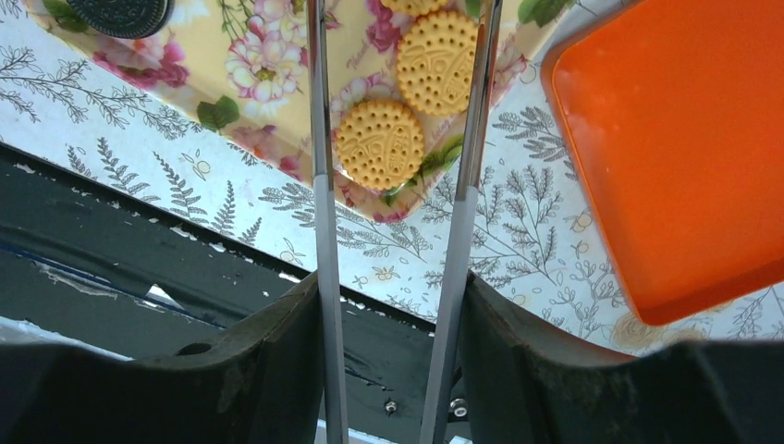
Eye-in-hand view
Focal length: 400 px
Q1. A tight bounding box around the black cookie @ <137, 23> must grow to also include the golden cookie @ <379, 142>. Which side edge has to be pushed outward, the left or right one?
A1. right

Q2. On which side should I place a label so it sits over the black cookie @ <137, 23>, right or left?
A2. left

